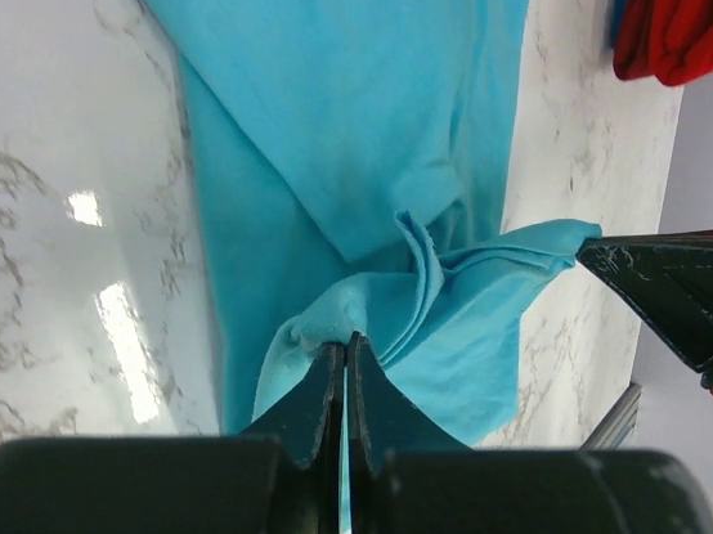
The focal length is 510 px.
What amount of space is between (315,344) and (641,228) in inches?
21.67

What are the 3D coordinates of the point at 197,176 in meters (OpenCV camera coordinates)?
(-0.056, -0.031, 0.176)

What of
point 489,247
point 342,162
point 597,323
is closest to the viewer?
point 342,162

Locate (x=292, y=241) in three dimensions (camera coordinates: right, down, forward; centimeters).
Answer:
(-2.6, -1.0, 20.8)

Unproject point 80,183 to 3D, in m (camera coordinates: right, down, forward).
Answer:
(-0.084, -0.025, 0.152)

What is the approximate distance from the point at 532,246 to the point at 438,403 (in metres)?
0.109

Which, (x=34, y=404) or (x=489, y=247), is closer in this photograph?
(x=34, y=404)

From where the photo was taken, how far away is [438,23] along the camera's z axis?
0.226 metres

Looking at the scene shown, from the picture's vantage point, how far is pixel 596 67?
392 mm

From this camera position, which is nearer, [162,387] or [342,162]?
[162,387]

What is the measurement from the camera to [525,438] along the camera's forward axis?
18.73 inches

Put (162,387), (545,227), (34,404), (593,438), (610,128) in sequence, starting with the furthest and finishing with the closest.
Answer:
(593,438), (610,128), (545,227), (162,387), (34,404)

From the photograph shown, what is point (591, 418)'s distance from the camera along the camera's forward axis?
0.626 meters

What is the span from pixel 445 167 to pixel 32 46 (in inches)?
6.73

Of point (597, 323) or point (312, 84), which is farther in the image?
point (597, 323)

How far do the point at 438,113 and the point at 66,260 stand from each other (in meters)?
0.166

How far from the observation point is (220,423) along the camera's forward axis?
21.1 centimetres

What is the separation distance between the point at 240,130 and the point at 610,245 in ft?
0.634

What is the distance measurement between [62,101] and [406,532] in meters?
0.157

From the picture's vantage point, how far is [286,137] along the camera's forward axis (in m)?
0.191

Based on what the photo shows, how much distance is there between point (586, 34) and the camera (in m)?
0.366

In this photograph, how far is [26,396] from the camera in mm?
154

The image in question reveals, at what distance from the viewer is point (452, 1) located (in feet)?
0.754
